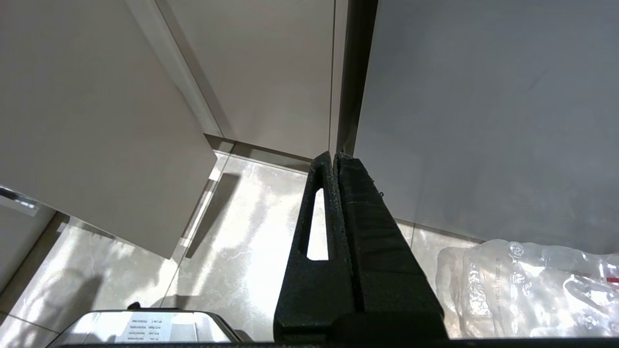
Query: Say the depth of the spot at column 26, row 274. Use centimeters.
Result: Somewhere near 83.5 centimetres.
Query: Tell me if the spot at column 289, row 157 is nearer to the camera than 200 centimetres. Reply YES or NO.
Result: YES
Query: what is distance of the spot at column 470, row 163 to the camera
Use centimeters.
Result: Approximately 49.6 centimetres.
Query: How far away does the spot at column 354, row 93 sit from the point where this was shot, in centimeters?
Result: Close to 60.4 centimetres.
